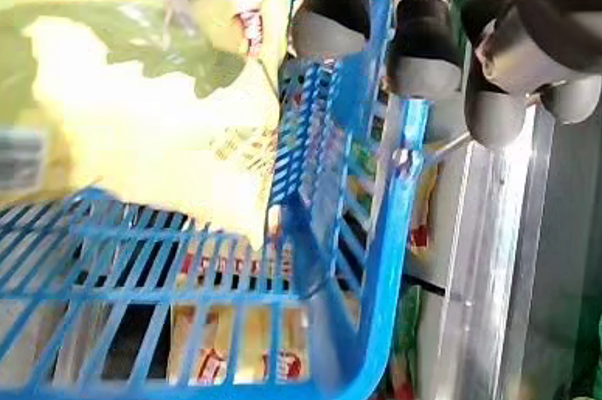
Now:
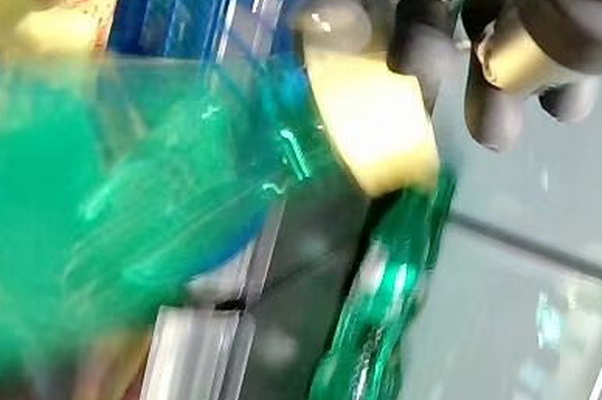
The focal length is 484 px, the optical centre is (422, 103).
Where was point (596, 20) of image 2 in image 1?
on the gripper
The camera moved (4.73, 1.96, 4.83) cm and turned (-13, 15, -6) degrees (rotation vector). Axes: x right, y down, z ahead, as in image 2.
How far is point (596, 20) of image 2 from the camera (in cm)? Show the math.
In image 1: it moves with the camera, so can't triangulate
Estimated depth ≈ 7.2 cm
